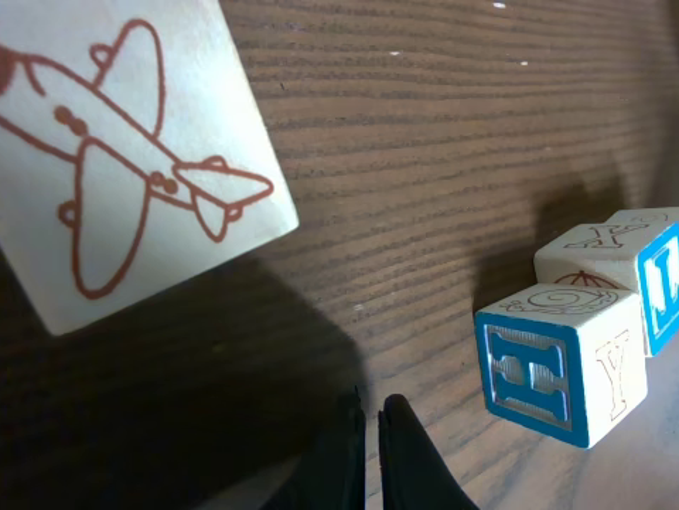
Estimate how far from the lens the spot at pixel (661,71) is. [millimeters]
Roughly 182 mm from the viewpoint.
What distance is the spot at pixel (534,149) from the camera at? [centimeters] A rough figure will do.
Around 13 cm.
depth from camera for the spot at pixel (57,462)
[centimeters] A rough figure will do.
Maybe 7 cm.
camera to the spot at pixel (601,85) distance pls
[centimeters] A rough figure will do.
16 cm from the camera.
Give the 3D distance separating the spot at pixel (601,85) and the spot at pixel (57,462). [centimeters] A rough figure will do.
~18 cm
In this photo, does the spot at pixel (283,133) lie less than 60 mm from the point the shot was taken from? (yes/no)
No
